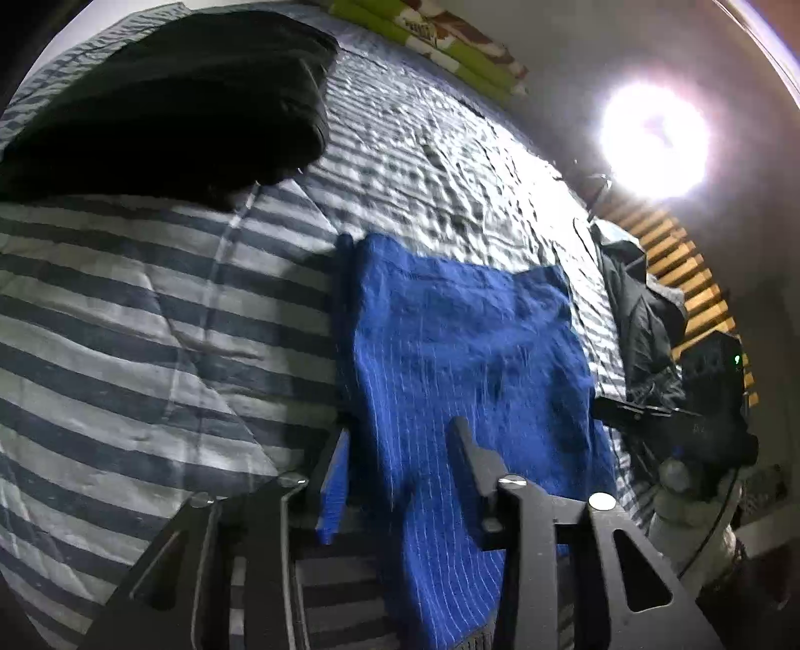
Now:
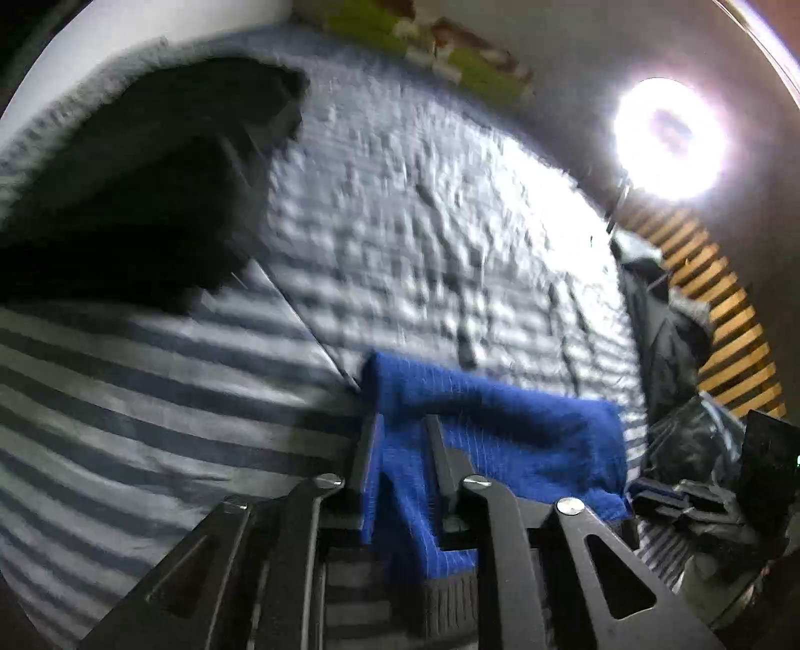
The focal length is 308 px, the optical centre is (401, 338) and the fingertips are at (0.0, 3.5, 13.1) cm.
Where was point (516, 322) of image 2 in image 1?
[512, 266]
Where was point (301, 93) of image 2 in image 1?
[334, 52]
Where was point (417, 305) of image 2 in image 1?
[431, 236]
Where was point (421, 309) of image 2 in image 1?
[434, 240]
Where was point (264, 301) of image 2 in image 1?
[301, 210]
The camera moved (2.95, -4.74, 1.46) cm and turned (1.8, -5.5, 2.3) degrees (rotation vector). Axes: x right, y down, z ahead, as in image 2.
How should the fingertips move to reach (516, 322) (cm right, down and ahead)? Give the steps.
Match in image 1: (512, 266)
Lens distortion: too large to triangulate
Depth ≈ 24.0 cm
Right of the camera ≈ 9.5 cm
Down from the camera ≈ -1.4 cm
Offset = (right, down, depth) − fingertips = (9.5, -1.4, 24.0) − (0.0, 3.5, 13.1) = (9.5, -4.9, 10.9) cm
Between the fingers? no
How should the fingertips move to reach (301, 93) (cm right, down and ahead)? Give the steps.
Match in image 1: (334, 52)
Lens distortion: significant, but it mostly cancels in the depth
Corrected for the turn = (334, 52) rotated by (-1.8, 5.5, -2.3) degrees = (355, 76)
Disparity in x = 355 − 301 = 54 px
Pixels from centre = 355 − 401 = -46 px
Depth = (focal length × move right − pixels from centre × move ahead) / disparity = (308 × 2.95 − (-46) × 1.46) / 54 = (908.6 − (-67.16)) / 54 = 975.76 / 54 = 18.1 cm
Right of the camera ≈ -8.1 cm
Down from the camera ≈ -20.0 cm
Offset = (right, down, depth) − fingertips = (-8.1, -20.0, 18.1) − (0.0, 3.5, 13.1) = (-8.1, -23.5, 5.0) cm
Between the fingers? no
